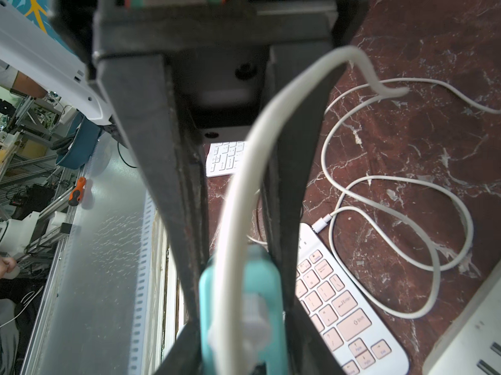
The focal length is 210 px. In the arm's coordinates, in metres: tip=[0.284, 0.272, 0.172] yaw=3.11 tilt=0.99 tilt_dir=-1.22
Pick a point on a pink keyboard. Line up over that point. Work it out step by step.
Pink keyboard: at (366, 349)
Going straight down, the gripper lands at: (324, 295)
Gap right in the image ≈ 0.031 m
Gap up in the image ≈ -0.040 m
Image right, in the arm's axes = (cos(yaw), sin(yaw)) = (cos(3.11), sin(3.11)) = (-1.000, 0.032)
Image up, in the arm's axes = (-sin(yaw), cos(yaw)) = (-0.032, -1.000)
Move = gap right × image right + gap up × image up = 0.031 × (-1.000, 0.032) + (-0.040) × (-0.032, -1.000) = (-0.030, 0.041) m
Goal = tip + move = (0.284, 0.272) + (-0.030, 0.041) = (0.254, 0.313) m
Distance to move = √((-0.030)² + 0.041²) = 0.051 m
Lined up before moving (within 0.02 m)? 0.051 ≥ 0.02, so no
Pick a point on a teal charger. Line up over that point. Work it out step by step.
Teal charger: at (261, 274)
Going straight down, the gripper lands at: (324, 295)
Gap right in the image ≈ 0.022 m, after correcting for the viewing angle (in raw pixels, the point is left of the landing spot)
Gap up in the image ≈ 0.011 m
Image right, in the arm's axes = (cos(yaw), sin(yaw)) = (cos(3.11), sin(3.11)) = (-1.000, 0.032)
Image up, in the arm's axes = (-sin(yaw), cos(yaw)) = (-0.032, -1.000)
Move = gap right × image right + gap up × image up = 0.022 × (-1.000, 0.032) + 0.011 × (-0.032, -1.000) = (-0.022, -0.010) m
Goal = tip + move = (0.284, 0.272) + (-0.022, -0.010) = (0.262, 0.262) m
Distance to move = √((-0.022)² + (-0.010)²) = 0.024 m
Lined up before moving (within 0.02 m)? 0.024 ≥ 0.02, so no
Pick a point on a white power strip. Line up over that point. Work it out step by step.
White power strip: at (497, 340)
Going straight down, the gripper lands at: (324, 295)
Gap right in the image ≈ 0.114 m
Gap up in the image ≈ -0.021 m
Image right, in the arm's axes = (cos(yaw), sin(yaw)) = (cos(3.11), sin(3.11)) = (-1.000, 0.032)
Image up, in the arm's axes = (-sin(yaw), cos(yaw)) = (-0.032, -1.000)
Move = gap right × image right + gap up × image up = 0.114 × (-1.000, 0.032) + (-0.021) × (-0.032, -1.000) = (-0.113, 0.025) m
Goal = tip + move = (0.284, 0.272) + (-0.113, 0.025) = (0.171, 0.297) m
Distance to move = √((-0.113)² + 0.025²) = 0.116 m
Lined up before moving (within 0.02 m)? 0.116 ≥ 0.02, so no
